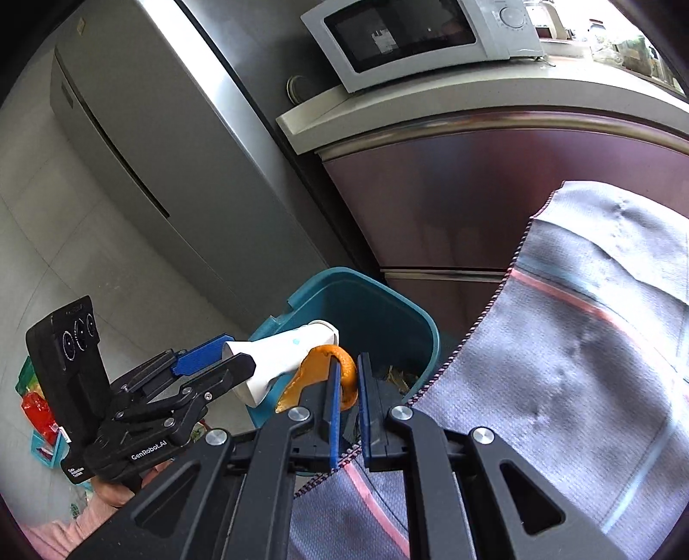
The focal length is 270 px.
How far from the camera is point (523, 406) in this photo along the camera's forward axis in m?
0.101

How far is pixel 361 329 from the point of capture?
37.1 centimetres

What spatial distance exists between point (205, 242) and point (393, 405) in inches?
30.74

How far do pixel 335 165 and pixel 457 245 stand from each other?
0.277 m

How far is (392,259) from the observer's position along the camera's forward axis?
1.976 feet

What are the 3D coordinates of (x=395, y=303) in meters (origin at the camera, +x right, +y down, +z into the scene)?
(0.048, 0.005, 0.258)

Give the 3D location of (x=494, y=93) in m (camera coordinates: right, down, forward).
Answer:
(0.189, -0.263, 0.222)

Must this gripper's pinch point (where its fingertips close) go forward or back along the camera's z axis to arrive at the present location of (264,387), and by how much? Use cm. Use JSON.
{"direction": "forward", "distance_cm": 5.2}

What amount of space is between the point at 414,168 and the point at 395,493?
1.393 feet

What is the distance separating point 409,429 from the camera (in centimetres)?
7.1

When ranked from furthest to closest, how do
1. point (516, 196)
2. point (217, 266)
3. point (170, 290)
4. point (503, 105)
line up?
point (170, 290) > point (217, 266) > point (516, 196) > point (503, 105)

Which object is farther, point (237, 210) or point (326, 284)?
point (237, 210)

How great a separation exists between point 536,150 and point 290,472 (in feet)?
1.400

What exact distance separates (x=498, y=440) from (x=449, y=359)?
0.266 ft

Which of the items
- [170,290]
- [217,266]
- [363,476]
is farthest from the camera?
[170,290]

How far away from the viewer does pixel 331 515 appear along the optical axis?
0.349ft

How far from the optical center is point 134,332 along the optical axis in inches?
36.46

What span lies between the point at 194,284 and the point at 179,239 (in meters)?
0.420

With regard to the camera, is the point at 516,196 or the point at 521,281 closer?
the point at 521,281

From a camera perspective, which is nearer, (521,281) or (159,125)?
(521,281)

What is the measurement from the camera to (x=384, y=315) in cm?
30.2

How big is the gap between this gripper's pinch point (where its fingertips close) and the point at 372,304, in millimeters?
184

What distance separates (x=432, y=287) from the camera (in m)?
0.580

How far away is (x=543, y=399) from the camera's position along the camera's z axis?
0.315 ft

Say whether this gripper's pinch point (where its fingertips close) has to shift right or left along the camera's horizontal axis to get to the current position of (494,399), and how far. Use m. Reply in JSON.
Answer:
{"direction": "right", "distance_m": 0.073}

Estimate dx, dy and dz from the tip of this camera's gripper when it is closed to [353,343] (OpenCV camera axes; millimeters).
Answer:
(9, 30, 260)

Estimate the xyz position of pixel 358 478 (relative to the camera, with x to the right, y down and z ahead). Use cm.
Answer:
(0.6, 9.6, 11.7)
